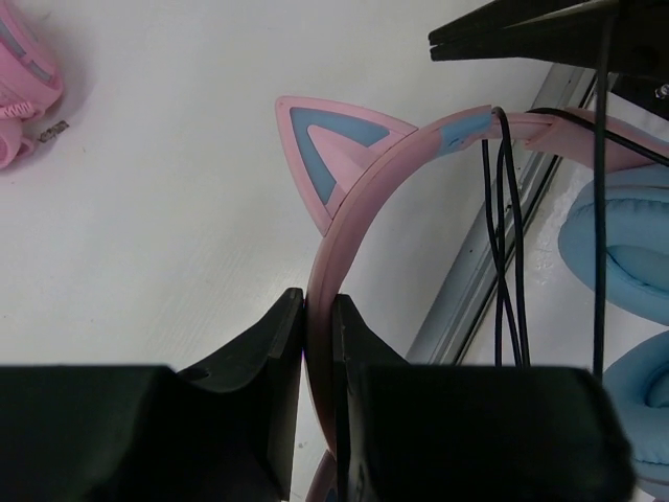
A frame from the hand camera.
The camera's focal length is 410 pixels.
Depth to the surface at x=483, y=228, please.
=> 368 mm
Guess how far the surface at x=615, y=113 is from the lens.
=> 363 mm
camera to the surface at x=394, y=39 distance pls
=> 383 mm
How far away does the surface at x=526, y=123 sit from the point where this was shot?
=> 151 mm
